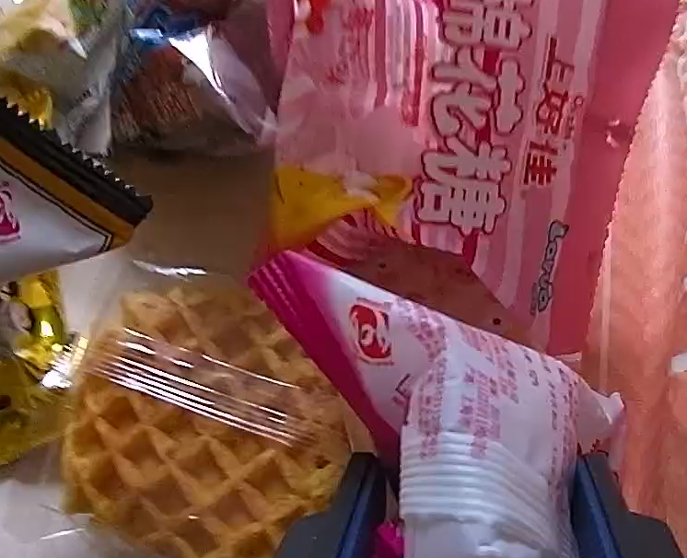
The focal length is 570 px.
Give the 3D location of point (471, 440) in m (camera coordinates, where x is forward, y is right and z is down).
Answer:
(0.091, 0.021, 0.027)

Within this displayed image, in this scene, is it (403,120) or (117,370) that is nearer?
(403,120)

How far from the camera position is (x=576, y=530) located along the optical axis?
3.53 inches

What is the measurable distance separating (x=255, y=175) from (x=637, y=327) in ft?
0.457

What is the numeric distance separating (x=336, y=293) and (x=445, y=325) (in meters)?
0.021

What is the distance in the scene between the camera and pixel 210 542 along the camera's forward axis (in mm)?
125

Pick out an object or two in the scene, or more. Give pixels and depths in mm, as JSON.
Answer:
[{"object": "wrapped waffle", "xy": [188, 435], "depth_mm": 137}, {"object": "pink marshmallow bag", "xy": [472, 141], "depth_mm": 124}]

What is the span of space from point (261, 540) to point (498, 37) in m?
0.130

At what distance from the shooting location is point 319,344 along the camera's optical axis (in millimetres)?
102

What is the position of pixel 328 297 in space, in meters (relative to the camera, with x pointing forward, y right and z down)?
(0.101, -0.003, 0.003)

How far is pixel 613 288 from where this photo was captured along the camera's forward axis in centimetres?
15.9

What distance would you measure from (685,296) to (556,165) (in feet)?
0.152

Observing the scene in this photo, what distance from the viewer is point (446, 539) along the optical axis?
3.28 inches

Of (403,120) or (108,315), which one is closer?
(403,120)

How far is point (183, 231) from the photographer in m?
0.195

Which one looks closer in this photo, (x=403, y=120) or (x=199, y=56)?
(x=403, y=120)

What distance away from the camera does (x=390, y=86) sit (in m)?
0.123

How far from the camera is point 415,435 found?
0.311 feet
